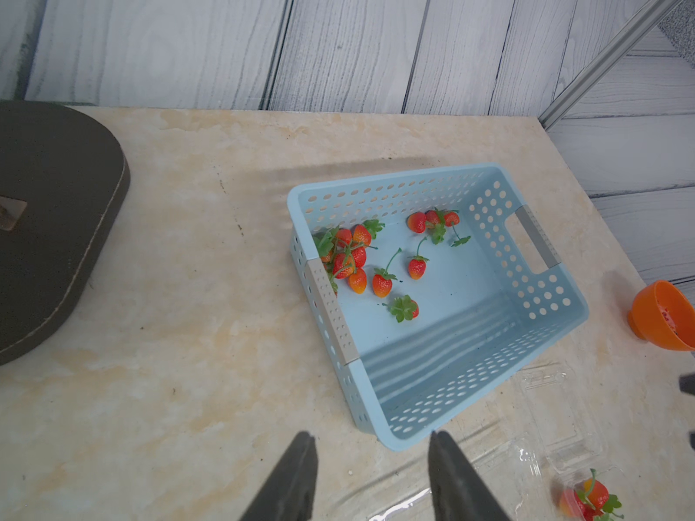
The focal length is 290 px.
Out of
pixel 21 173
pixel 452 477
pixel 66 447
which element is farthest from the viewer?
pixel 21 173

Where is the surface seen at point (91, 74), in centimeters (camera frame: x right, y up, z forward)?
(-24.4, 16.6, 29.8)

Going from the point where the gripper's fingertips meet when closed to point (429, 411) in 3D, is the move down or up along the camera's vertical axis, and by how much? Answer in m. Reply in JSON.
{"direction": "down", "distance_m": 0.062}

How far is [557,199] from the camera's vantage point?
0.554 metres

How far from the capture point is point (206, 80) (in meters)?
0.343

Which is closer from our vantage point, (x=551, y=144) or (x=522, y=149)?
(x=522, y=149)

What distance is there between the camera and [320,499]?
0.755 feet

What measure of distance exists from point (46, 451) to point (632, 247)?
3.032 feet

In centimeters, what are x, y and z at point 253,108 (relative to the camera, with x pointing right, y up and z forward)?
(-12.0, 18.3, 39.0)

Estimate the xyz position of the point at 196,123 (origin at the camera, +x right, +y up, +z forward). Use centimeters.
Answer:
(-16.8, 14.2, 34.1)

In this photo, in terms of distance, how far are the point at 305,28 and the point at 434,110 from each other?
273 mm

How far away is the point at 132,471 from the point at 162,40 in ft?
1.158

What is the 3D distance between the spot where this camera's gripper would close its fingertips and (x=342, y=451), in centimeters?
18.7

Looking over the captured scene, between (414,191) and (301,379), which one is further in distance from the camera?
(414,191)

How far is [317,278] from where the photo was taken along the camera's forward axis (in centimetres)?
22.3

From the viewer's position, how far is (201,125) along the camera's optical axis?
0.342m

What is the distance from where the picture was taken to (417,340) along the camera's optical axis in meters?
0.316

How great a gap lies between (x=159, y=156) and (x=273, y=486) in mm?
330

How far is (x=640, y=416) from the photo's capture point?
1.289ft

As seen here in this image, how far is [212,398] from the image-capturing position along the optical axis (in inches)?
9.31

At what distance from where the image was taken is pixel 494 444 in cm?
29.8

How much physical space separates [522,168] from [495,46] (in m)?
0.204

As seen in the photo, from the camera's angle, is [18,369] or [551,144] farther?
[551,144]

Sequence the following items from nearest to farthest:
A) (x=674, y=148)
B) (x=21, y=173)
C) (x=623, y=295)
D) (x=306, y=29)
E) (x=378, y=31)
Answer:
(x=21, y=173)
(x=306, y=29)
(x=378, y=31)
(x=623, y=295)
(x=674, y=148)

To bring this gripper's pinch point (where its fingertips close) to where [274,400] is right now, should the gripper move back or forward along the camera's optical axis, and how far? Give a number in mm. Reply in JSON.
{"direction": "forward", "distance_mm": 157}

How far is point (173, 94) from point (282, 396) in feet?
1.069

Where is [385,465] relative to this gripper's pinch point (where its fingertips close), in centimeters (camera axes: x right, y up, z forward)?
(2.9, -11.9, 16.2)
